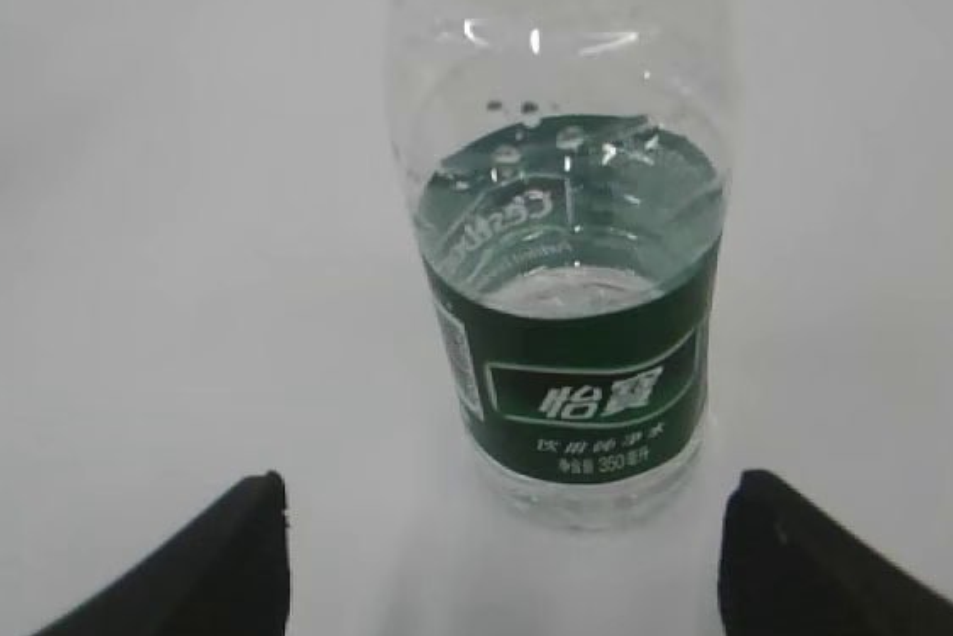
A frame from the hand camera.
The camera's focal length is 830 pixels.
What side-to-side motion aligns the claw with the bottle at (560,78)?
right by 31 millimeters
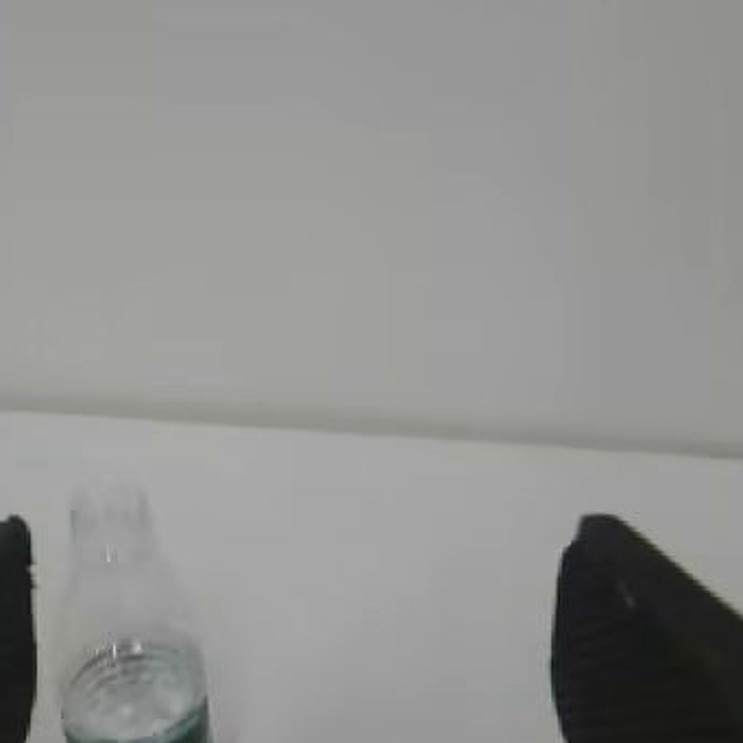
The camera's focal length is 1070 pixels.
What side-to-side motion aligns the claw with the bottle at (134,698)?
left by 55 millimeters
